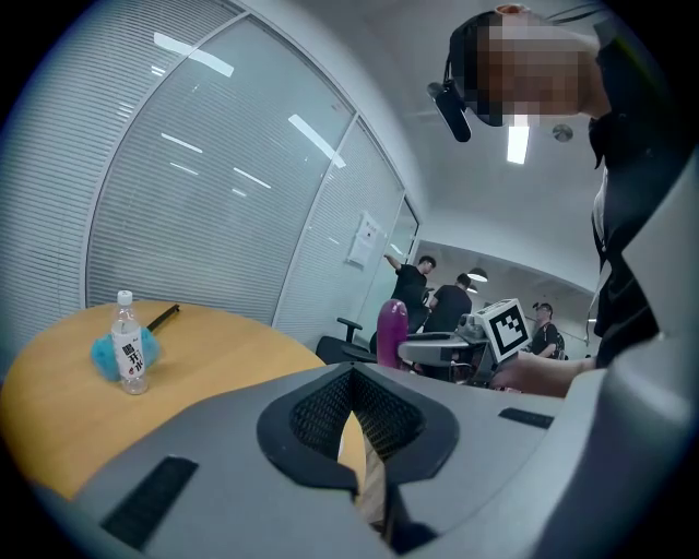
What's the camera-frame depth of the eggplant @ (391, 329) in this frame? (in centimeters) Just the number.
24.0
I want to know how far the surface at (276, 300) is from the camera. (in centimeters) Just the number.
104.9
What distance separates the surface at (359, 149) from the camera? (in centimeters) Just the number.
117.2
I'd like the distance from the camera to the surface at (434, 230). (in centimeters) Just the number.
255.0
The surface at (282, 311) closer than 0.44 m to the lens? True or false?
false
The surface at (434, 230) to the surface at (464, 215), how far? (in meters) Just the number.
0.581
